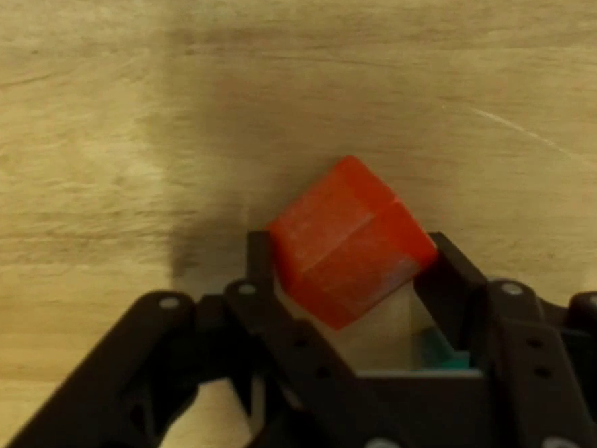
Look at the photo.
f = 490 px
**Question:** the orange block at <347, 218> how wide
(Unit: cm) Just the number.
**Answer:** 4.3

